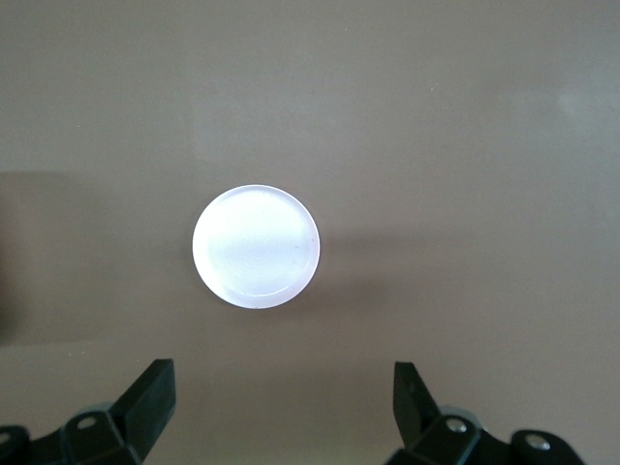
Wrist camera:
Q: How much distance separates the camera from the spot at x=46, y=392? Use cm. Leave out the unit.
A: 58.4
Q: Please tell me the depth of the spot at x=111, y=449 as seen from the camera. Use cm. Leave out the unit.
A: 9.5
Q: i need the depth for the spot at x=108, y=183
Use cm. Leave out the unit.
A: 53.9
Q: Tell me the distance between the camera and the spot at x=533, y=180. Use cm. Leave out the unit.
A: 57.5
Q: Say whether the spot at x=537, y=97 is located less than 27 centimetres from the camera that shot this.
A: no
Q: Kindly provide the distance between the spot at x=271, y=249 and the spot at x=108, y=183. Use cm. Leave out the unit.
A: 25.5
